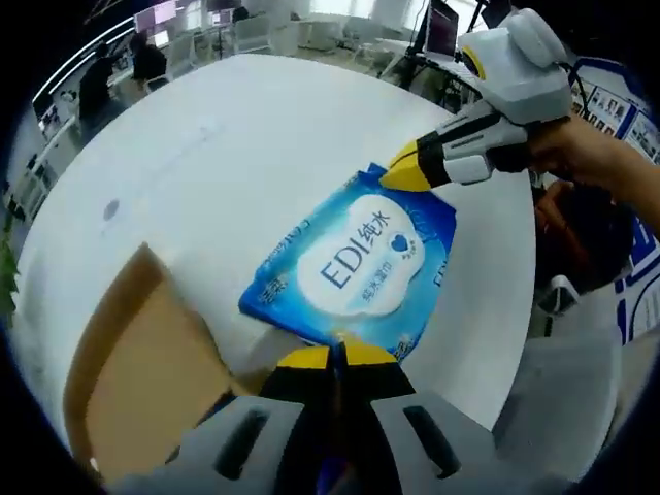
Give me the depth of pixel (193,86). I need it in cm. Roughly is fine. Format: JSON
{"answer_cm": 41}
Report the depth value at the white cloud-shaped label seen at (351,263). I need it in cm. Roughly is fine. Format: JSON
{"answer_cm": 15}
For this image, determine the depth of the round white table seen at (227,134). I need it in cm. Roughly is fine. Format: JSON
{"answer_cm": 29}
Tell me: pixel (296,297) or pixel (390,410), which is nearer the camera? Format: JSON
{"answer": "pixel (390,410)"}
Which one is closer up, pixel (492,149) or pixel (258,330)? Format: JSON
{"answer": "pixel (492,149)"}
Which has more distance from the camera: pixel (319,121) or pixel (216,203)? Format: JSON
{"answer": "pixel (319,121)"}
